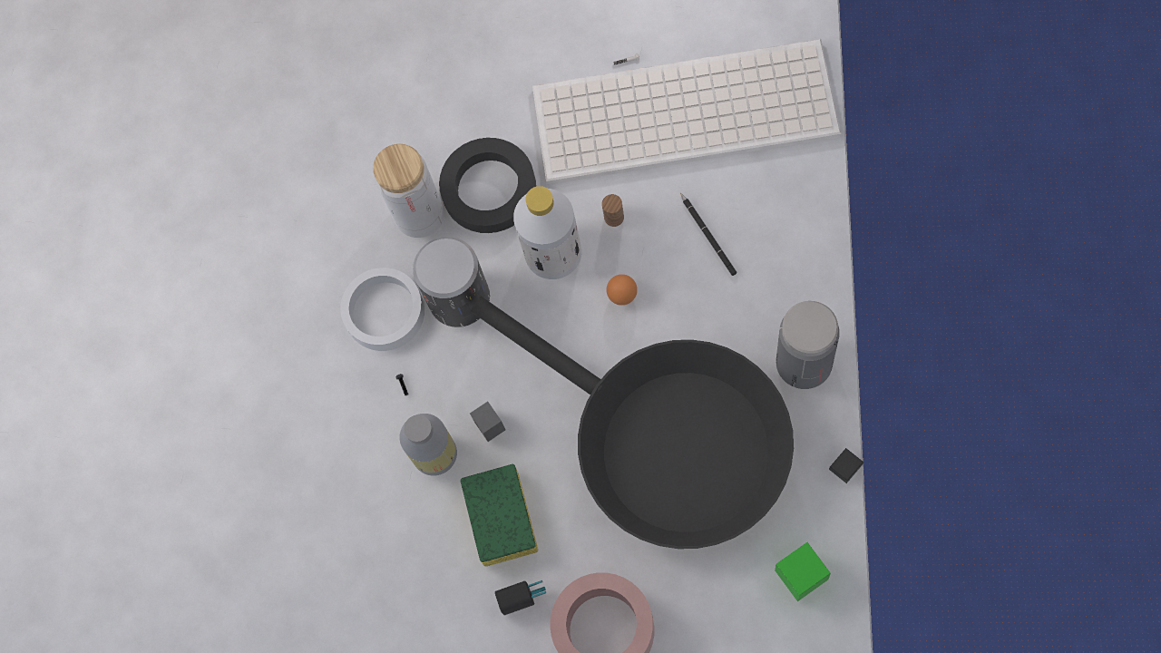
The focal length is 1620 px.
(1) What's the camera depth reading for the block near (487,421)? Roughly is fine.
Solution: 6 feet
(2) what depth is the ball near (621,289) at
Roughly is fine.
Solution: 6 feet
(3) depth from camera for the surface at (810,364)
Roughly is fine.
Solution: 6 feet
